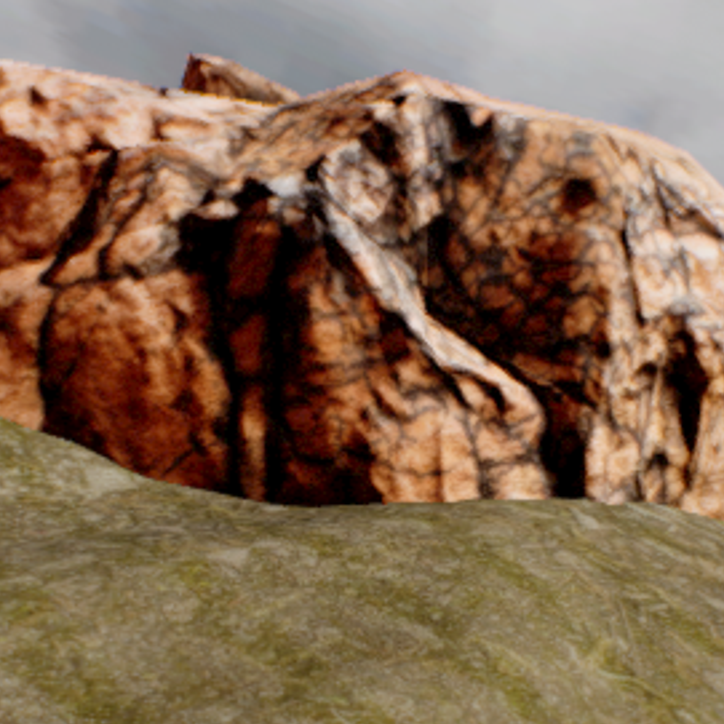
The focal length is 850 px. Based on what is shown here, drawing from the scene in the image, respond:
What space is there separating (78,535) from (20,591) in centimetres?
461

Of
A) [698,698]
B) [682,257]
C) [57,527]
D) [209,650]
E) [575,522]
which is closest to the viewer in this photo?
[209,650]

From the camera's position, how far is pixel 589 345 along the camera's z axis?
978 inches

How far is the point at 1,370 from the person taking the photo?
85.2 ft

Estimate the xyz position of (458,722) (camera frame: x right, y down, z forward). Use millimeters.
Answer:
(1494, 5594, 12443)

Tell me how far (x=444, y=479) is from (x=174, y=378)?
832 cm

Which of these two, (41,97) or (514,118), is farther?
(41,97)

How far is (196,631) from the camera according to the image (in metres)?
14.4

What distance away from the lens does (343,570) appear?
57.0ft

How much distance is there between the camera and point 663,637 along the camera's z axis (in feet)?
56.8

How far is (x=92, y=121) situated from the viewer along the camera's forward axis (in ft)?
97.9

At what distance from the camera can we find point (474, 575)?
17637mm

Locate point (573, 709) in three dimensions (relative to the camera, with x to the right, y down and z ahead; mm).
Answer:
(3631, 5964, 13789)

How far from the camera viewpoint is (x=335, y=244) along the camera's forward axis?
24755 mm

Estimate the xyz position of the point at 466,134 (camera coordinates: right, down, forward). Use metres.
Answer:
(3.22, -6.69, 28.01)

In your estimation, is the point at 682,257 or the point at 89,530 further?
the point at 682,257

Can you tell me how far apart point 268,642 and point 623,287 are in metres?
16.4

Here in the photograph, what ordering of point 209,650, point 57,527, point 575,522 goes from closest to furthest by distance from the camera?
point 209,650, point 57,527, point 575,522

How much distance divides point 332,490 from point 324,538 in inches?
200

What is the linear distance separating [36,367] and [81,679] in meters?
15.3

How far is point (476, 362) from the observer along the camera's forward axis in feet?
81.8

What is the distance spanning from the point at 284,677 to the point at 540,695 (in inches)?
174
